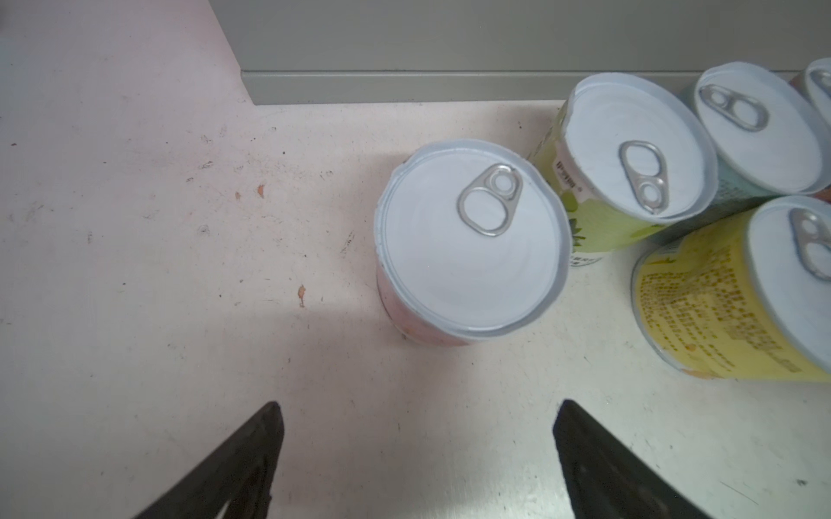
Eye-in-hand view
Question: Would you mind estimating how wide the pink-labelled can near [470, 242] is, in cm? Reply in plain English.
Answer: It measures about 7.5 centimetres.

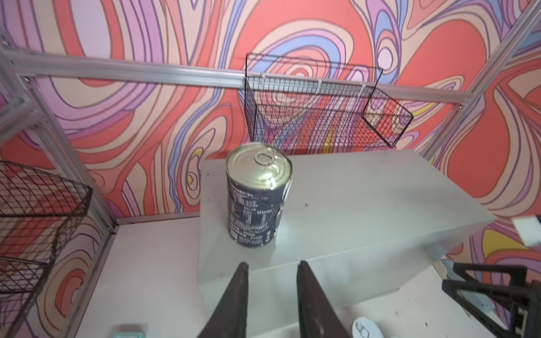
Question: Would you mind estimating how wide the dark blue tin near [254, 205] is, in cm? Reply in plain English.
Answer: It measures about 6.6 centimetres.

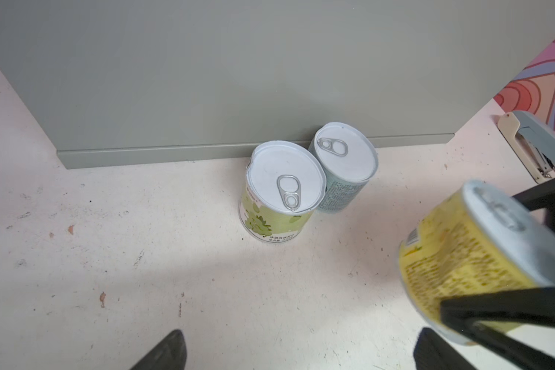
Question: Would you mind estimating how wide the green-label can near [280, 200] is, in cm? Reply in plain English.
Answer: It measures about 6.8 centimetres.

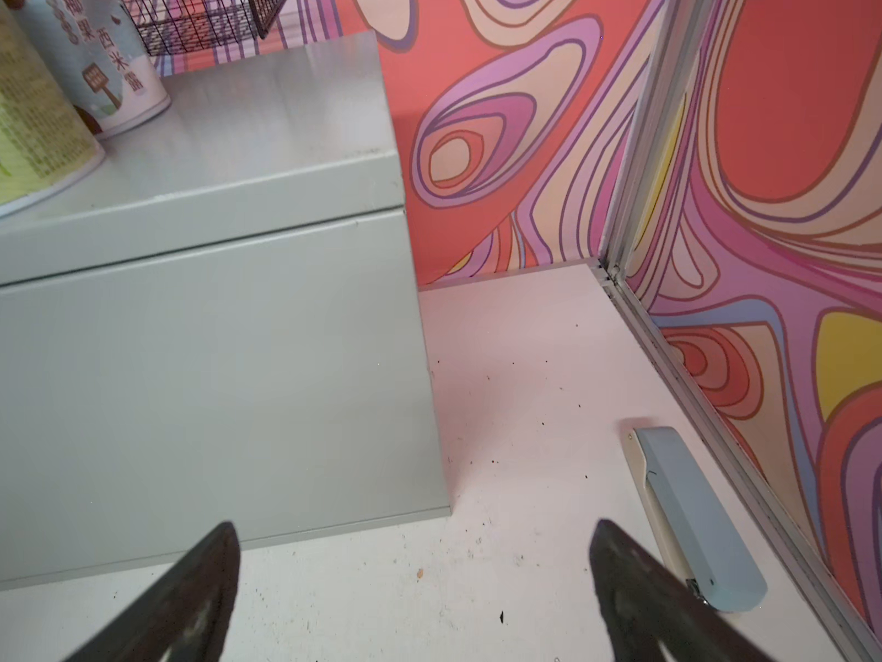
Question: Would you mind estimating how wide the stapler near [698, 516] is, in cm? Reply in plain English.
Answer: It measures about 6.4 centimetres.

